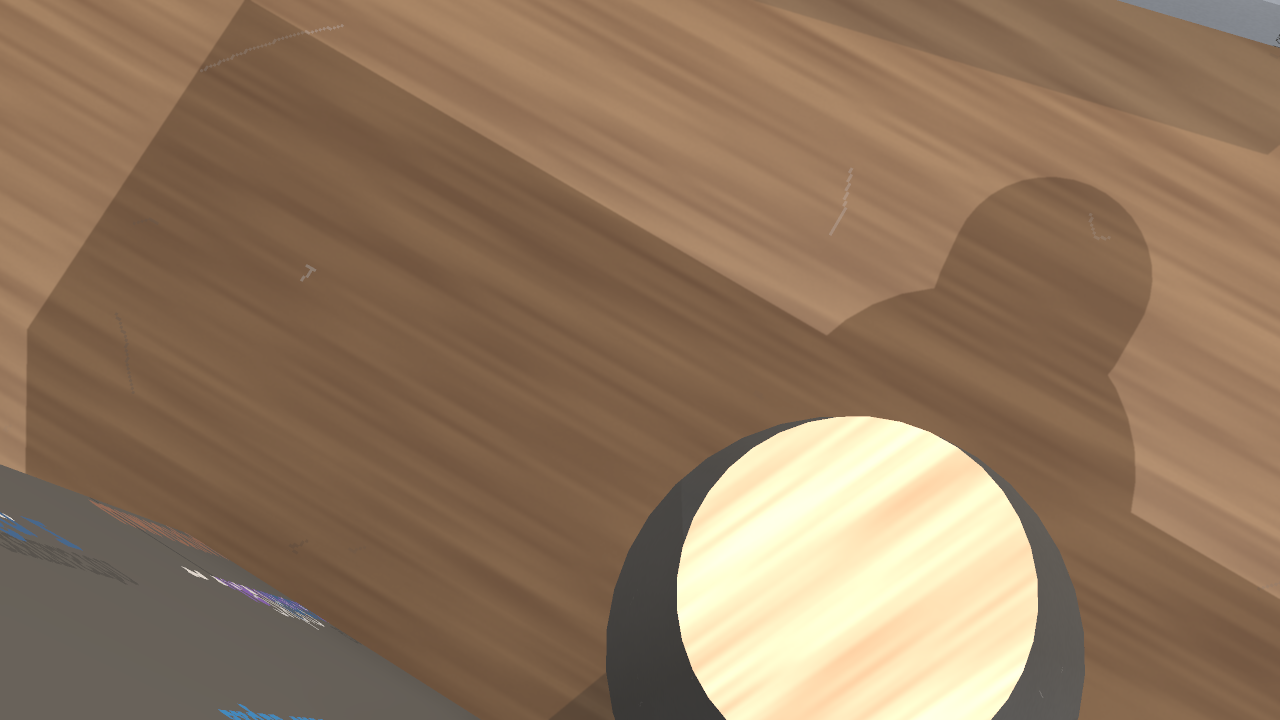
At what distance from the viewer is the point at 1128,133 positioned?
421 millimetres

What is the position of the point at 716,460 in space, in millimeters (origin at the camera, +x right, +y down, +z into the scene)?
(10, 13, 272)

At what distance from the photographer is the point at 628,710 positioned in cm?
26.4

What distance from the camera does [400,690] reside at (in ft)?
1.190

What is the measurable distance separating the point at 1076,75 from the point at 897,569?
263 mm

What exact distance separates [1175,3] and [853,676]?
272 millimetres

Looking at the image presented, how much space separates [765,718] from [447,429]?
248mm

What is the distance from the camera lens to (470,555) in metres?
0.416

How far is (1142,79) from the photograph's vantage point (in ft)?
1.386

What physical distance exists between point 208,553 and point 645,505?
8.3 centimetres

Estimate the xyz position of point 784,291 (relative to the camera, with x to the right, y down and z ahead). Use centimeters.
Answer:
(2.8, -1.3, 42.1)

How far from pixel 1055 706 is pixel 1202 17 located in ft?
0.674

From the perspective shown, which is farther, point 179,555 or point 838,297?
point 838,297

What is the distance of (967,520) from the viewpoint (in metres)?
0.180

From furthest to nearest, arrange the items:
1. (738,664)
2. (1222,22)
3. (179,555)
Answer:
1. (1222,22)
2. (179,555)
3. (738,664)

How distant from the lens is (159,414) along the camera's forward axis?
42.6 centimetres

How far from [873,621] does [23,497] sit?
0.517 feet

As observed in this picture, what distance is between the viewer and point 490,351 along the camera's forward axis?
1.388 ft

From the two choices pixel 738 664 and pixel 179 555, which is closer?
pixel 738 664

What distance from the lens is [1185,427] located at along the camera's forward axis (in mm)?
409

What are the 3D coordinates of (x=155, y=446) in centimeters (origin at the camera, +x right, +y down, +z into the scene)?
(-9.6, 1.7, 42.5)

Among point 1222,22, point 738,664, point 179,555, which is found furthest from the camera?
point 1222,22
